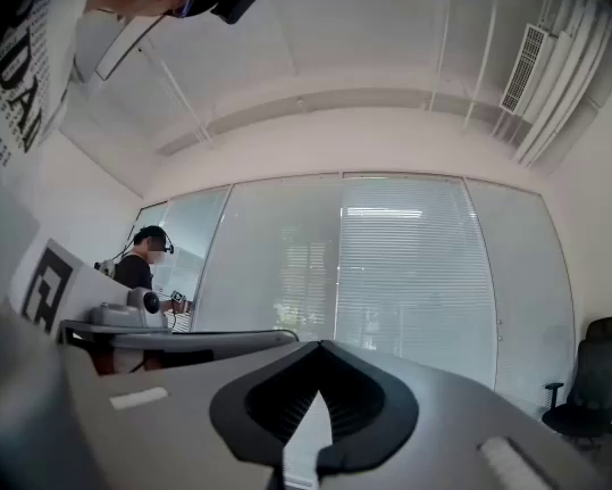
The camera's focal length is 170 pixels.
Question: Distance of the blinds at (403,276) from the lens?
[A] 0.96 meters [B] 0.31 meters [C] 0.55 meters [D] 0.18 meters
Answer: A

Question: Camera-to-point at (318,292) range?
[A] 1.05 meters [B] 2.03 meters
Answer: A

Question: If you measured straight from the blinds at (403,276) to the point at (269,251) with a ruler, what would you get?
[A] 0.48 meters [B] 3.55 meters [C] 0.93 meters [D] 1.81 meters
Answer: C

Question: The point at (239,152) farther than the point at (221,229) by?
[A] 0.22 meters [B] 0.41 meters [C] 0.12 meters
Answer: B

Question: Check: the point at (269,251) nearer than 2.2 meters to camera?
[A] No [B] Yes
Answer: B

